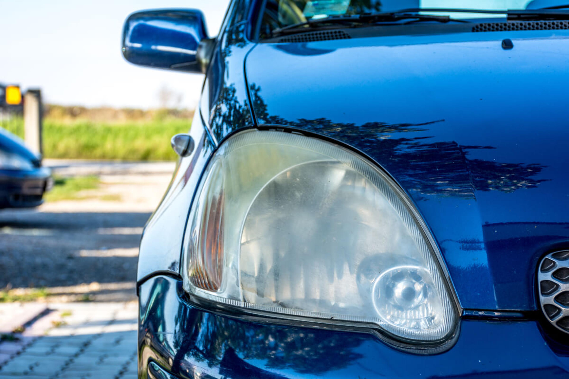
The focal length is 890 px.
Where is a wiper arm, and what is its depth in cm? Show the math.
Pixel: (366, 20)
Endpoints: (272, 32), (467, 21)
Apparent span = √((467 − 272)² + (32 − 21)²) = 195 px
Actual span ≈ 41.7 cm
Distance = focal length × actual span ÷ apparent span = 890 × 41.7 ÷ 195 = 190.3 cm
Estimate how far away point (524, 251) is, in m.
1.31
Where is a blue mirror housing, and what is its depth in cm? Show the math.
Pixel: (164, 38)
Endpoints: (122, 38), (205, 38)
Apparent span = 205 − 122 = 83 px
Actual span ≈ 19.8 cm
Distance = focal length × actual span ÷ apparent span = 890 × 19.8 ÷ 83 = 212.3 cm
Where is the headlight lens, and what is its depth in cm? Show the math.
Pixel: (314, 240)
Endpoints: (198, 190), (455, 305)
Apparent span = √((455 − 198)² + (305 − 190)²) = 282 px
Actual span ≈ 44.3 cm
Distance = focal length × actual span ÷ apparent span = 890 × 44.3 ÷ 282 = 139.8 cm
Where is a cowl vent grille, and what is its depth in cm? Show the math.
Pixel: (316, 36)
Endpoints: (280, 39), (348, 34)
Apparent span = √((348 − 280)² + (39 − 34)²) = 68 px
Actual span ≈ 13.8 cm
Distance = focal length × actual span ÷ apparent span = 890 × 13.8 ÷ 68 = 180.6 cm
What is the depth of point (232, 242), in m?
1.42
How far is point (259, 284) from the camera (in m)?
1.39
